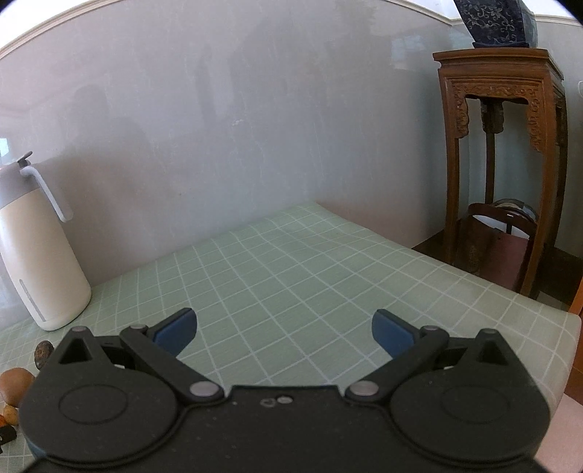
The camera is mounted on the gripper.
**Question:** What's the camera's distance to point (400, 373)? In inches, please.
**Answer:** 2.4 in

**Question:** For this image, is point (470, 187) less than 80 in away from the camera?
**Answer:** yes

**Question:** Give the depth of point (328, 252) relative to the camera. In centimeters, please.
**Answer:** 36.5 cm

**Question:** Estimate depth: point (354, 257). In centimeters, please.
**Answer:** 34.2 cm

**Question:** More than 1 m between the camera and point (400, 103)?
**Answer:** no

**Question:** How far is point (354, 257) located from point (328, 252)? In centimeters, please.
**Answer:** 3.9 cm

